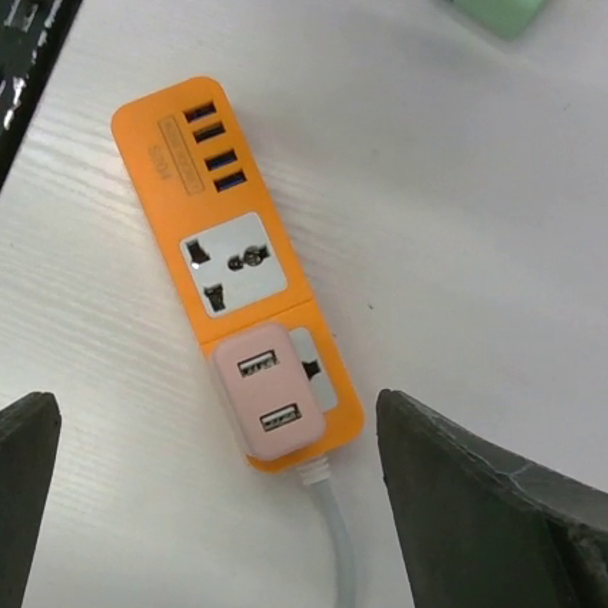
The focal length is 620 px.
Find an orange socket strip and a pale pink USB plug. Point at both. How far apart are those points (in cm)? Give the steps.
Orange socket strip: pixel (186, 155), depth ~ 24.7 cm
Pale pink USB plug: pixel (259, 366), depth ~ 19.4 cm
Difference across the image ~ 8.5 cm
Depth difference = 24.7 - 19.4 = 5.3 cm
Straight-line distance = sqrt(difference across the image**2 + depth difference**2) = sqrt(8.5**2 + 5.3**2) = 10.0 cm
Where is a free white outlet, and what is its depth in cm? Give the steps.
Location: (229, 252)
Opposite edges: (194, 281), (272, 249)
Apparent size = sqrt((272 - 194)**2 + (281 - 249)**2) = 84 px
Actual size ~ 3.3 cm
Distance = focal length * actual size / apparent size = 620 * 3.3 / 84 = 24.4 cm
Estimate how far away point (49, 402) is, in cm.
14.5
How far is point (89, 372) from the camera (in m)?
0.268
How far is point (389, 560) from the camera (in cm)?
26.0
